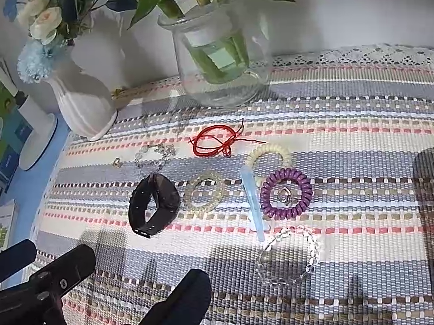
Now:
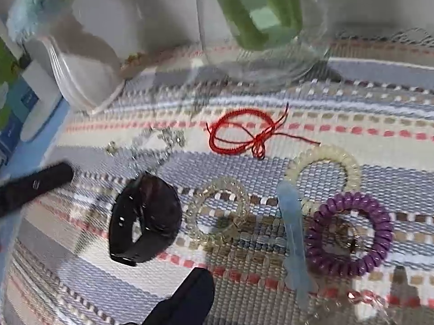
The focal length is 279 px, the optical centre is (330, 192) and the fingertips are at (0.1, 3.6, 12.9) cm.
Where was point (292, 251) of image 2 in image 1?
[252, 209]
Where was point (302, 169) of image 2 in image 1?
[255, 159]
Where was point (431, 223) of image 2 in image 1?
[339, 182]
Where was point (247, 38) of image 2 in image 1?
[211, 76]
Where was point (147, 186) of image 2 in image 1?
[158, 178]
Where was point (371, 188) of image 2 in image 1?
[299, 165]
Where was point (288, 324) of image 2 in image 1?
[253, 253]
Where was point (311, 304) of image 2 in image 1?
[266, 239]
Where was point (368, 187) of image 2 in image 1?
[297, 165]
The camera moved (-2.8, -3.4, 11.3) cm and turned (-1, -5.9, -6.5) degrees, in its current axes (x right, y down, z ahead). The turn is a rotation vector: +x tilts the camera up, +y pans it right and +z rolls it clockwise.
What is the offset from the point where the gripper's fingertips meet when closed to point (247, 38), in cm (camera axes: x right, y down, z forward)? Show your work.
In image 1: (211, 76)
Lens distortion: too large to triangulate
Depth by eye ≈ 21.8 cm
Right of the camera ≈ -7.6 cm
Down from the camera ≈ -14.0 cm
Offset = (right, down, depth) − fingertips = (-7.6, -14.0, 21.8) − (0.1, 3.6, 12.9) = (-7.7, -17.6, 8.9) cm
Is that point where the fingertips would close? no
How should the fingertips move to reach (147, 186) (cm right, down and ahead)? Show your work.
In image 1: (158, 178)
Lens distortion: too large to triangulate
Depth by eye ≈ 16.7 cm
Right of the camera ≈ -13.0 cm
Down from the camera ≈ -0.4 cm
Offset = (right, down, depth) − fingertips = (-13.0, -0.4, 16.7) − (0.1, 3.6, 12.9) = (-13.1, -4.0, 3.8) cm
Is that point where the fingertips would close? no
